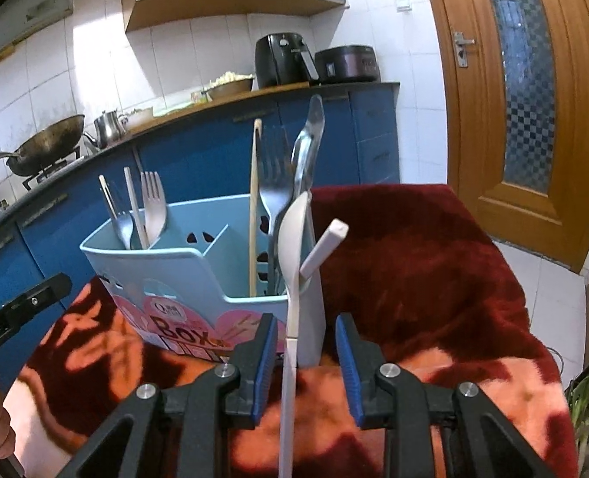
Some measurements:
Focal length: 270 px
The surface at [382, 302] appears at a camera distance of 21.3 centimetres.
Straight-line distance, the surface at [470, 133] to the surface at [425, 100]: 27.8 centimetres.
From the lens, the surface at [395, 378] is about 7.0 centimetres away.
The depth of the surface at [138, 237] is 21.9 centimetres.
